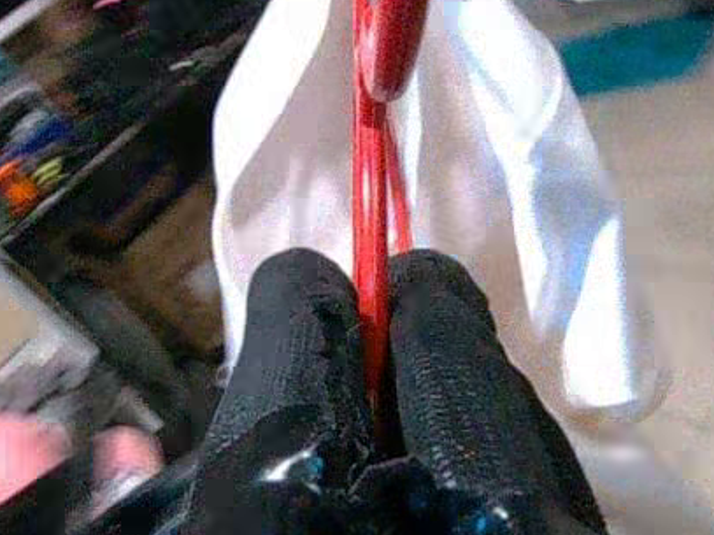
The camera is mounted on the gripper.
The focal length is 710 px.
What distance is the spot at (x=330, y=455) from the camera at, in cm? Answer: Around 6.2 cm.
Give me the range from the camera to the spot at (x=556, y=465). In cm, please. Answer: 6.4 cm.
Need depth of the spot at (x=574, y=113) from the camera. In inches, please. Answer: Looks like 6.4 in.
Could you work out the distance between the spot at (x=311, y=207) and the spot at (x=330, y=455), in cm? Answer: 10.0 cm or so.
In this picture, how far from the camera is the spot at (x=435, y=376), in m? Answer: Its depth is about 0.070 m.
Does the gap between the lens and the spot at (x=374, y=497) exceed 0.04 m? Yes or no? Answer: Yes
